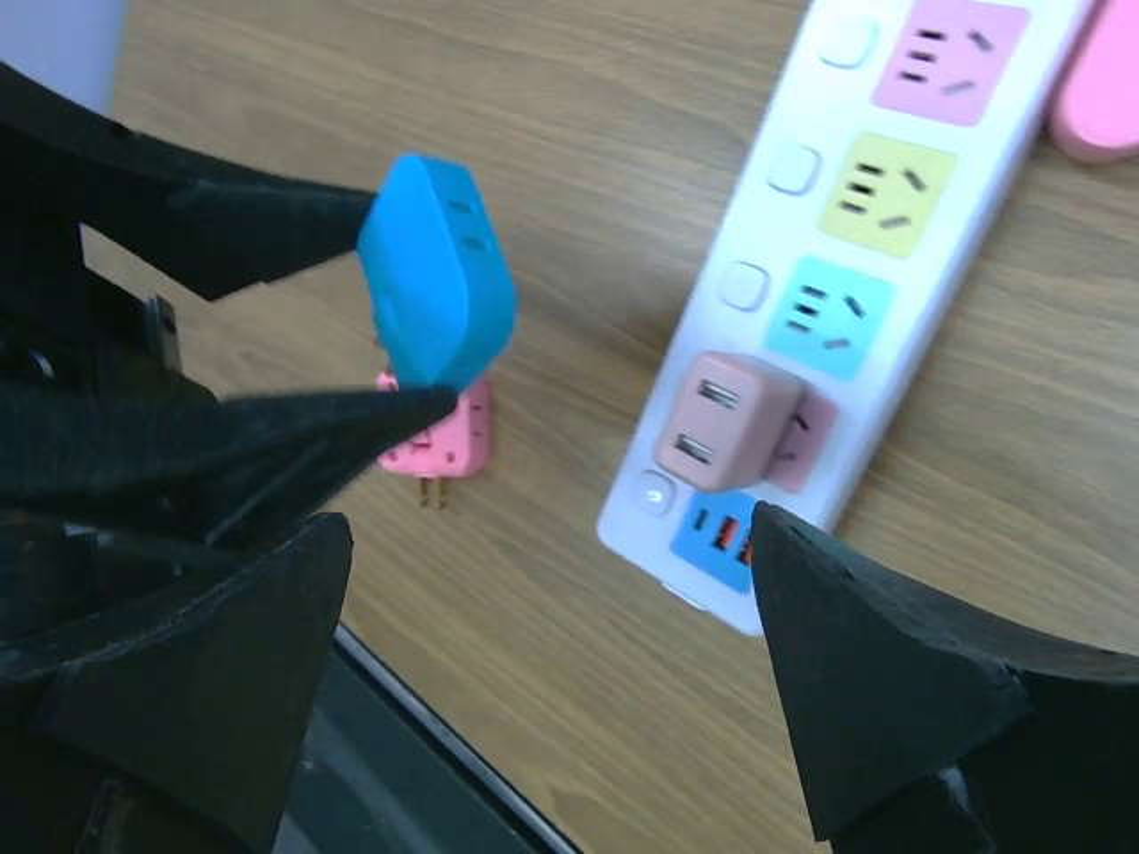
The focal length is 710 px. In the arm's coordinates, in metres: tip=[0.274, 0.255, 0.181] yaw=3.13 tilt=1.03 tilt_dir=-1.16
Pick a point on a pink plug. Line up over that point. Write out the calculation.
Pink plug: pixel (452, 449)
Where the gripper would land: (700, 500)
Offset right in the picture ≈ -0.152 m
Offset up in the picture ≈ 0.017 m
Picture right, in the arm's axes = (cos(yaw), sin(yaw)) = (cos(3.13), sin(3.13)) = (-1.000, 0.012)
Picture up, in the arm's axes = (-sin(yaw), cos(yaw)) = (-0.012, -1.000)
Move = offset right * picture right + offset up * picture up = -0.152 * (-1.000, 0.012) + 0.017 * (-0.012, -1.000) = (0.152, -0.019) m
Target = tip + move = (0.274, 0.255) + (0.152, -0.019) = (0.426, 0.236) m
Distance to move = sqrt(0.152^2 + (-0.019)^2) = 0.153 m
Already lined up (within 0.02 m)? 0.153 >= 0.02, so no
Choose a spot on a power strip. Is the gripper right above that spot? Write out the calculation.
Power strip: pixel (899, 125)
Where the gripper would land: (700, 500)
Offset right in the picture ≈ 0.053 m
Offset up in the picture ≈ 0.116 m
Picture right, in the arm's axes = (cos(yaw), sin(yaw)) = (cos(3.13), sin(3.13)) = (-1.000, 0.012)
Picture up, in the arm's axes = (-sin(yaw), cos(yaw)) = (-0.012, -1.000)
Move = offset right * picture right + offset up * picture up = 0.053 * (-1.000, 0.012) + 0.116 * (-0.012, -1.000) = (-0.054, -0.115) m
Target = tip + move = (0.274, 0.255) + (-0.054, -0.115) = (0.220, 0.140) m
Distance to move = sqrt((-0.054)^2 + (-0.115)^2) = 0.127 m
Lined up (within 0.02 m)? 0.127 >= 0.02, so no
